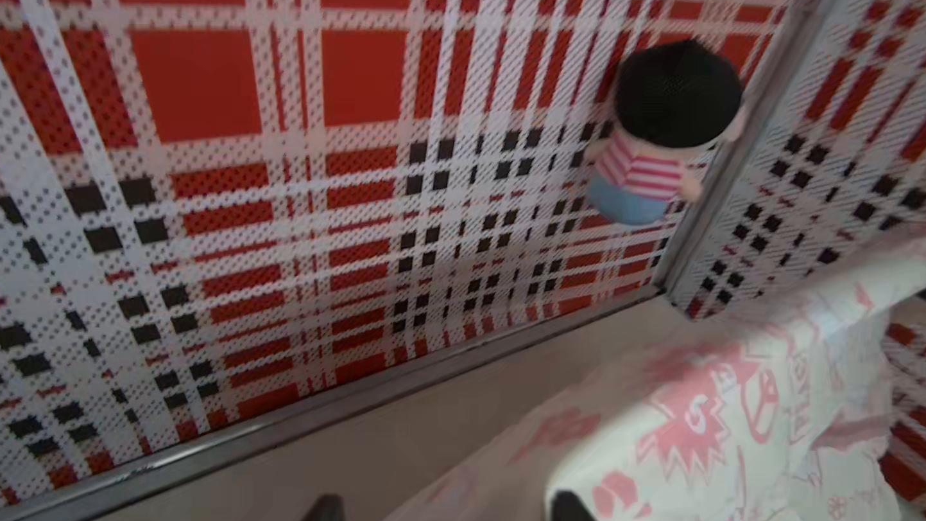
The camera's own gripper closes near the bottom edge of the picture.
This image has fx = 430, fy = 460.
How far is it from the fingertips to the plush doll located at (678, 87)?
0.427m
